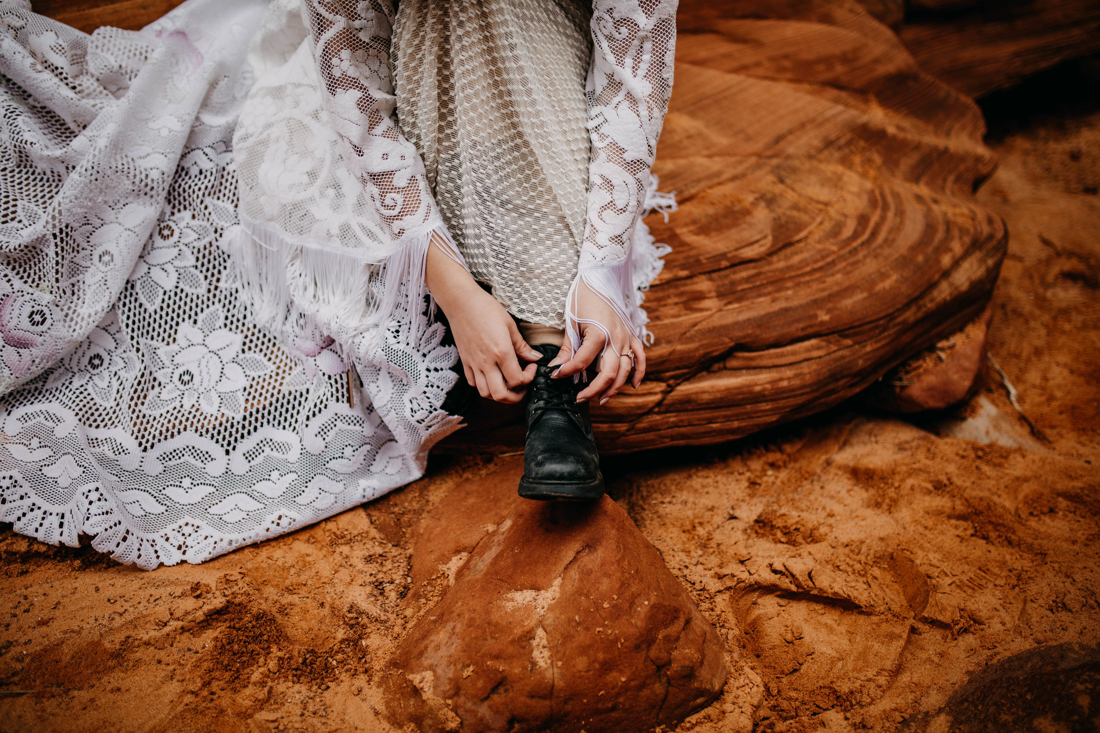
Q: What's the z-distance of the white fringe trim @ <333, 285> from the camera, in meters?
A: ~0.925 meters
Q: Estimate how far from the lens the worn boot sole is. Give it in meters.
A: ~0.760 meters
Q: What distance separates the black leather boot from the camera, in meters?
A: ~0.795 meters
